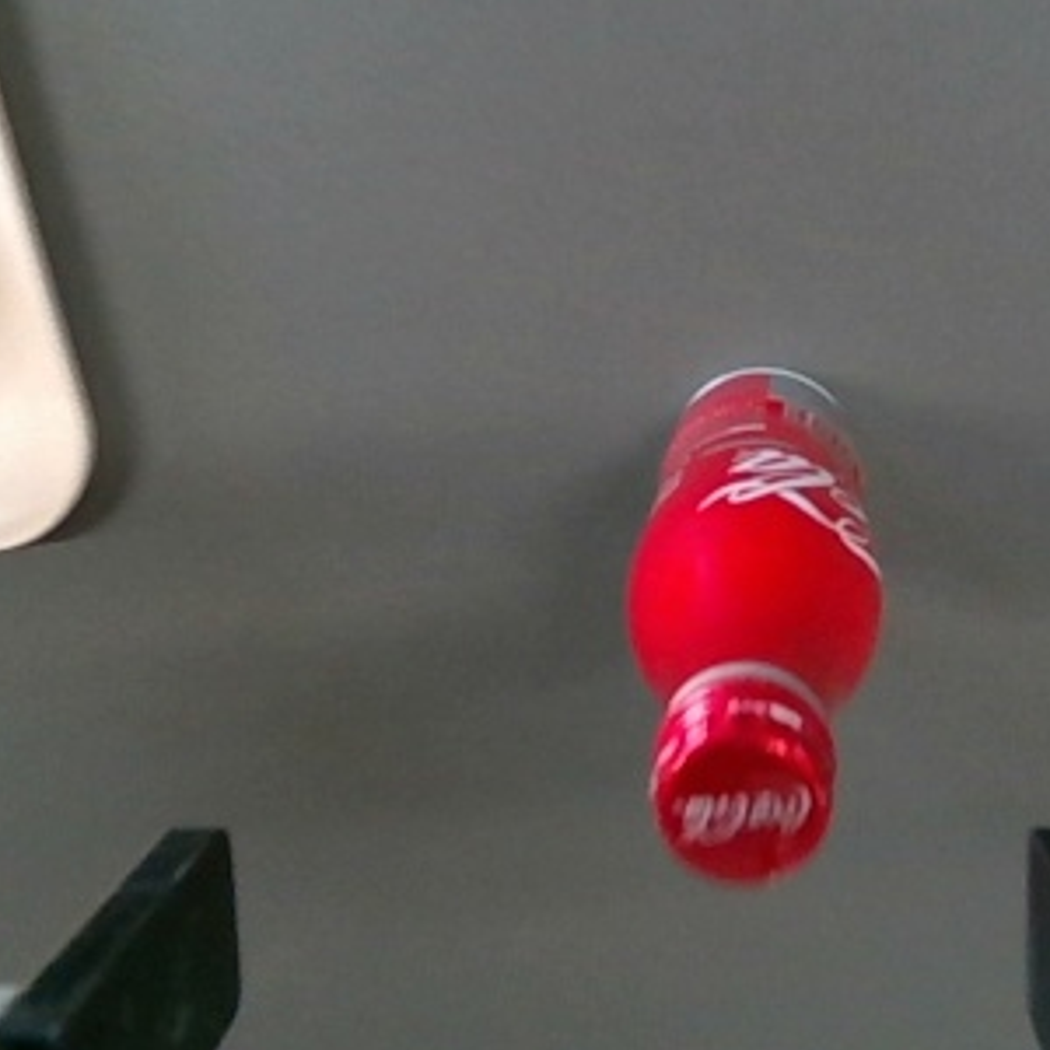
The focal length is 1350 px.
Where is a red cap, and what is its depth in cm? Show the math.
Pixel: (743, 740)
Edge pixels: (743, 663), (743, 880)
Apparent size = 880 - 663 = 217 px
Physical size ≈ 2.9 cm
Distance = focal length * physical size / apparent size = 1350 * 2.9 / 217 = 18.0 cm
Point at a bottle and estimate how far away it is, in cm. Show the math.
Pixel: (750, 600)
Edge pixels: (631, 624), (876, 624)
Apparent size = 876 - 631 = 245 px
Physical size ≈ 4.1 cm
Distance = focal length * physical size / apparent size = 1350 * 4.1 / 245 = 22.6 cm
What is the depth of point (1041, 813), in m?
0.385
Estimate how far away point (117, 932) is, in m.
0.116
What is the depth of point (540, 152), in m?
0.351
